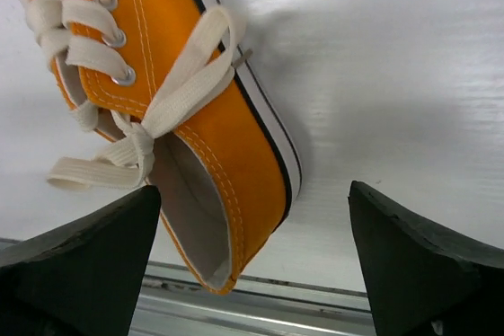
- the orange shoe L-R distance from jaws: 5 centimeters to the left.
- the orange shoe forward distance from tips along the gripper's pointing direction: 5 centimeters.
